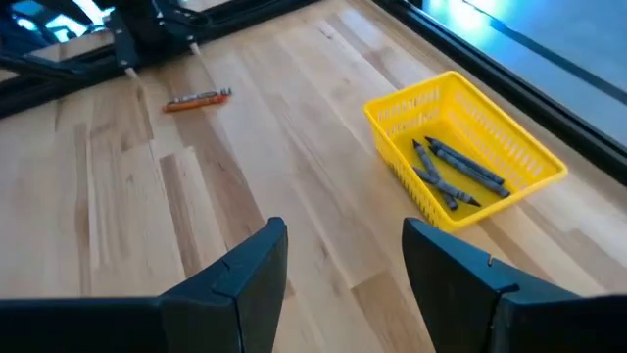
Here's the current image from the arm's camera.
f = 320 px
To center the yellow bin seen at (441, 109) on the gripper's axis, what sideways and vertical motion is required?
12.7 centimetres to the right; 0.0 centimetres up

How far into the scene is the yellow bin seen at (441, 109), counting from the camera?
36.0 centimetres

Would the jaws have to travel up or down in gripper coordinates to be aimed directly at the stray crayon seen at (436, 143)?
down

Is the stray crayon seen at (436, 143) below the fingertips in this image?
no

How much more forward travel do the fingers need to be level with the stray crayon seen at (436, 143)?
24.0 centimetres

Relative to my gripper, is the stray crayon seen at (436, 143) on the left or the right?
right

